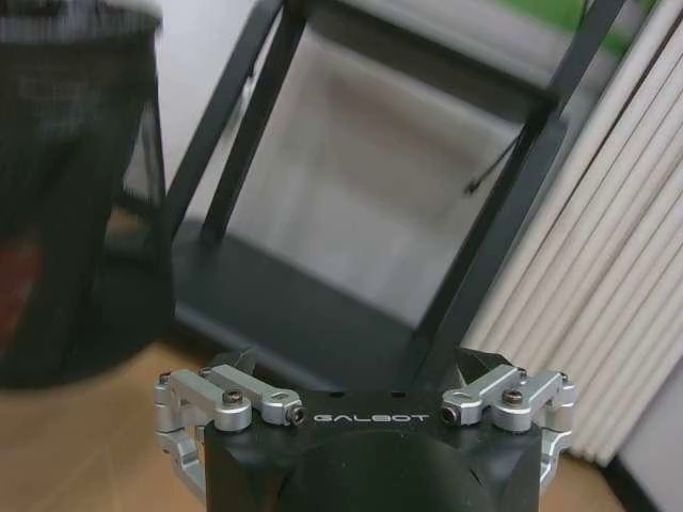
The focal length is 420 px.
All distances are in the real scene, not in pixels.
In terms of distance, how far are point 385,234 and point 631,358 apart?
0.552 metres

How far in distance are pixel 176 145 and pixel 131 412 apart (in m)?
0.680

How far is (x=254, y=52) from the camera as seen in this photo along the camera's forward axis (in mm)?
674

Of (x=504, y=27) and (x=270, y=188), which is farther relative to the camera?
(x=270, y=188)

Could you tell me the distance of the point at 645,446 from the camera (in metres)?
0.796

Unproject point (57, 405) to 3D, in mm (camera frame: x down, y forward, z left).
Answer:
(160, 452, 304)

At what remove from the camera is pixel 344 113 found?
0.904 meters

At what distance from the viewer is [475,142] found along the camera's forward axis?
87.6cm

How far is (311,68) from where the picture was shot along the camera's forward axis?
89.3 centimetres

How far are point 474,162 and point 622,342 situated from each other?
1.524 ft

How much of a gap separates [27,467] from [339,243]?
0.692 m

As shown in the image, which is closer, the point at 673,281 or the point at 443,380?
the point at 443,380

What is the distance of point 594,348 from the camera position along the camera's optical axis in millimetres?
824

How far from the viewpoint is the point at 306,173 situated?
0.945m

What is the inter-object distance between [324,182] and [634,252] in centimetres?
62.9

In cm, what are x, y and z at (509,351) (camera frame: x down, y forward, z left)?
(19.0, 85.8, -35.9)

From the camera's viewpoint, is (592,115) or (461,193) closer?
(592,115)

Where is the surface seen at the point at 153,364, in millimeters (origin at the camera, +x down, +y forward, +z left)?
(145, 576, 252)

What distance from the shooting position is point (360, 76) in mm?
883

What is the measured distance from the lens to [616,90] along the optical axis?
28.41 inches

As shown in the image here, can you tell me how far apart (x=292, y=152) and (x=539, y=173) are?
1.725 feet
